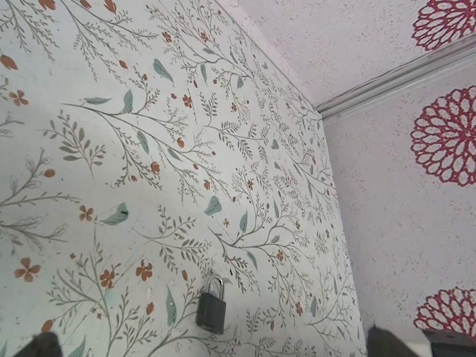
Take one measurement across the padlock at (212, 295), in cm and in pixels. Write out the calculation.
Actual span ~ 5.4 cm
Opposite edges: (209, 331), (214, 274)
Apparent span = sqrt((214 - 209)**2 + (331 - 274)**2) = 57 px
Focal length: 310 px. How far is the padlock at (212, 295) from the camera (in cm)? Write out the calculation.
Distance from the camera = focal length * actual span / apparent span = 310 * 5.4 / 57 = 29.4 cm
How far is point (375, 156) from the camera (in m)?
0.767
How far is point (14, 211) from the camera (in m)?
0.208
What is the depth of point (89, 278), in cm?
23.4
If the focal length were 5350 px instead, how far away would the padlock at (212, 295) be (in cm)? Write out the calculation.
Distance from the camera = focal length * actual span / apparent span = 5350 * 5.4 / 57 = 506.8 cm
